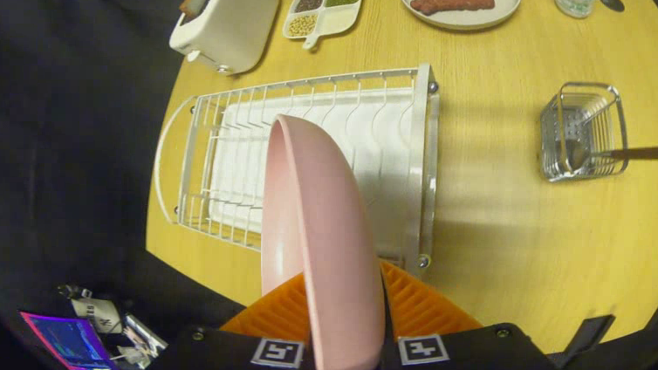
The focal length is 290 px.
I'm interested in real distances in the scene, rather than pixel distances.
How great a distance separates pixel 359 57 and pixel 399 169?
0.722 ft

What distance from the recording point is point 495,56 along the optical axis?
30.6cm

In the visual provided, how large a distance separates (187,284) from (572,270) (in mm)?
1139

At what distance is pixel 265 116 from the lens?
0.47 m

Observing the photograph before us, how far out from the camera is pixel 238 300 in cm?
46.7

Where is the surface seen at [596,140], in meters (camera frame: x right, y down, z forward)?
(0.297, -0.046, 0.211)

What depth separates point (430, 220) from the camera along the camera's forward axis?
0.32m

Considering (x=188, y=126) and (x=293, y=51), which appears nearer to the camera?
(x=293, y=51)

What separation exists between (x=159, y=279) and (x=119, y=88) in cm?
82.1

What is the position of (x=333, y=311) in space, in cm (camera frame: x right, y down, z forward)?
(0.1, 4.5, 8.0)

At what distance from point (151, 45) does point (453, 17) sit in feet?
3.33

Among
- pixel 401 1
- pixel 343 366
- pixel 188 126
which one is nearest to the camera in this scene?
pixel 343 366

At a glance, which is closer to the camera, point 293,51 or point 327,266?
point 327,266

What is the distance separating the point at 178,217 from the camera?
444 mm

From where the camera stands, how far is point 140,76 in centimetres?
80.6

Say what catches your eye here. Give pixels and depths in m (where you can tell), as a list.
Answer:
- pink plate [318, 247]: 0.090 m
- toaster [227, 18]: 0.394 m
- wire basket [582, 131]
- dish rack [380, 142]: 0.368 m
- desk [501, 238]: 0.290 m
- spoon [624, 154]

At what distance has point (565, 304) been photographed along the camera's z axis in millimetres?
230

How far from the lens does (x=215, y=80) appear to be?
1.903 ft
